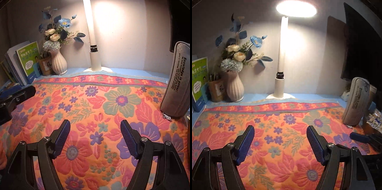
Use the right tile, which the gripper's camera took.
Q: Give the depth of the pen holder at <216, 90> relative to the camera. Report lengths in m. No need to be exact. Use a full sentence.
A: The pen holder at <216, 90> appears at a camera distance of 0.36 m.
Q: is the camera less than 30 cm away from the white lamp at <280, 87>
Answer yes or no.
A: No
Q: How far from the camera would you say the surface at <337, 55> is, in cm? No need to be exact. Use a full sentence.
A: The camera sees the surface at <337, 55> at a depth of 49 cm.
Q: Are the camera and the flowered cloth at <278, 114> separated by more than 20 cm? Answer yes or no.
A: Yes
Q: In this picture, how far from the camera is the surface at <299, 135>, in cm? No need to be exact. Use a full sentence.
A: The depth of the surface at <299, 135> is 27 cm.
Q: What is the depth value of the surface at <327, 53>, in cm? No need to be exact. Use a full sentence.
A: Relative to the camera, the surface at <327, 53> sits at a depth of 47 cm.
